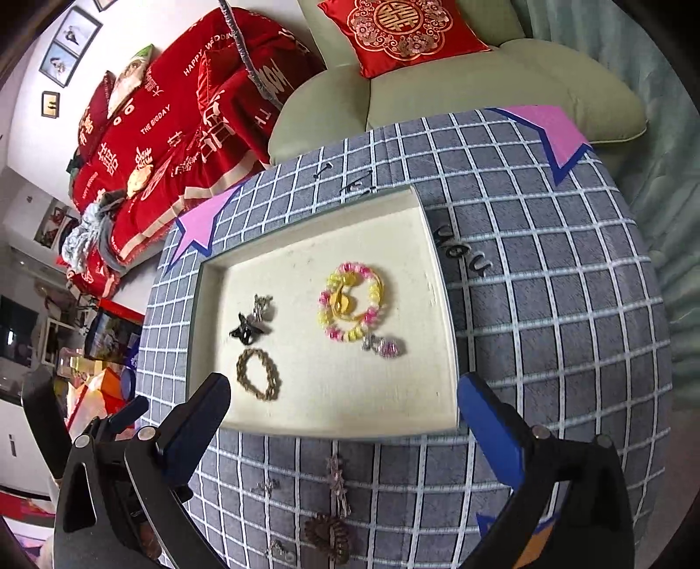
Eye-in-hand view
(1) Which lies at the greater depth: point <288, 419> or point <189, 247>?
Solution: Point <189, 247>
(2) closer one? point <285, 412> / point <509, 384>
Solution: Point <509, 384>
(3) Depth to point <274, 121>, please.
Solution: 656 millimetres
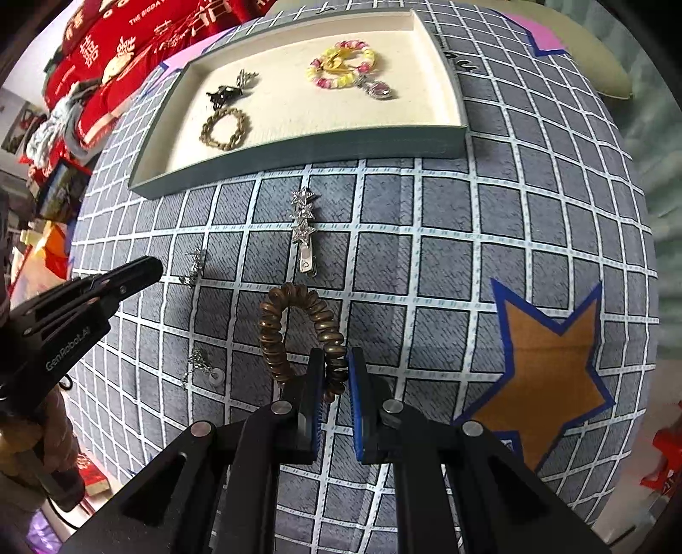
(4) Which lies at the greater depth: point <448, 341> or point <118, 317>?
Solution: Point <118, 317>
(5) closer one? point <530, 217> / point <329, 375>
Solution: Point <329, 375>
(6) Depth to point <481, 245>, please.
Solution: 143 millimetres
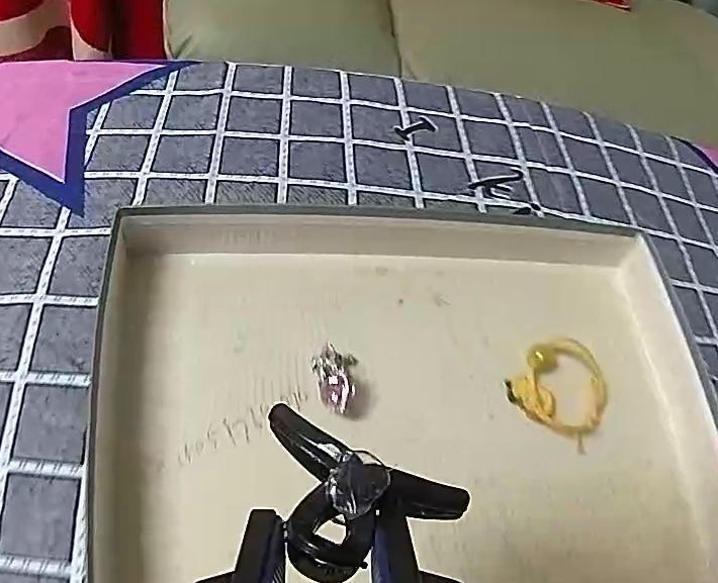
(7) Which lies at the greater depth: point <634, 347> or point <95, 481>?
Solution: Point <634, 347>
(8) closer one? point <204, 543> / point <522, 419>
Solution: Point <204, 543>
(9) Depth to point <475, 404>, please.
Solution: 286 millimetres
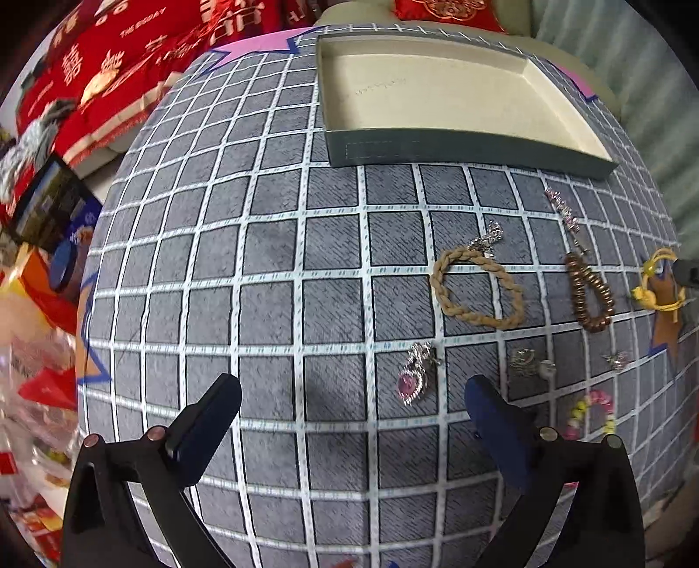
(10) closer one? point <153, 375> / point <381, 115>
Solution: Point <153, 375>
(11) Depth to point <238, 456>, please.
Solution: 128 millimetres
